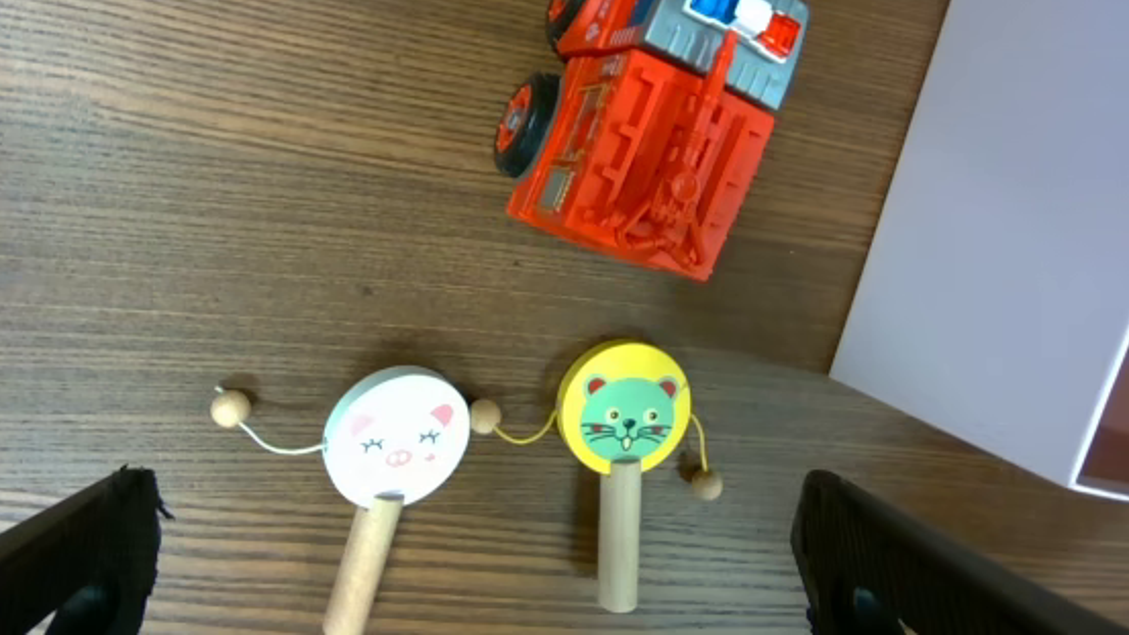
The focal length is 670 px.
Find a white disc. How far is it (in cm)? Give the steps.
Position in the image: (401, 419)
Opposite edges: (342, 490), (447, 385)
Span in pixels = √((447 − 342)² + (490 − 385)²) = 148 px
Actual span ≈ 4.8 cm
Distance from the camera = focal length × actual span ÷ span in pixels = 670 × 4.8 ÷ 148 = 21.7 cm
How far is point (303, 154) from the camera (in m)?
0.21
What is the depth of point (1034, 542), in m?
0.31
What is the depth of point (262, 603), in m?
0.23
